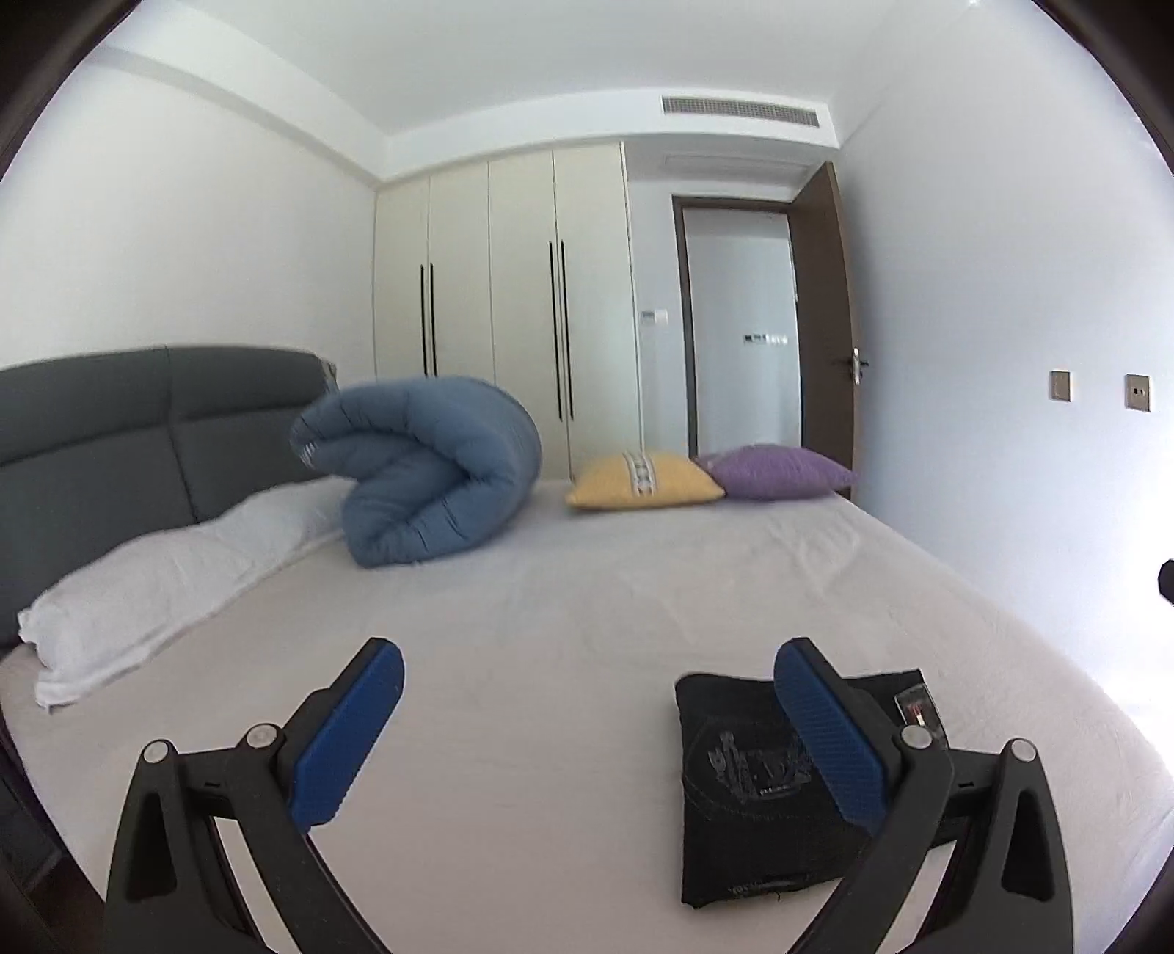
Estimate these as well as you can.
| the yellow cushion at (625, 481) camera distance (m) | 1.153 |
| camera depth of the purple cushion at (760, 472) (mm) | 1090 |
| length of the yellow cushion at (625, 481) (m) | 0.356 |
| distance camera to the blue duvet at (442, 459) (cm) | 93.4 |
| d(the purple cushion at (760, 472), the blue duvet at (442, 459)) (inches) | 30.6 |
